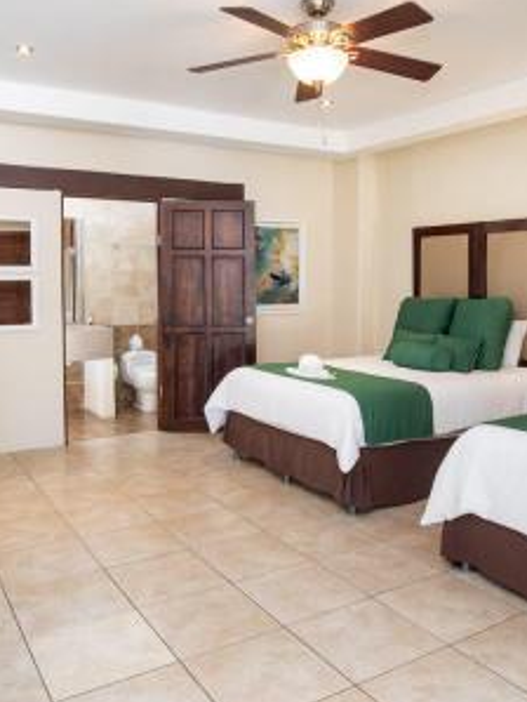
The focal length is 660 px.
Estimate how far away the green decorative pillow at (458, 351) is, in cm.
475.8
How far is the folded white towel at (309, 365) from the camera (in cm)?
463.7
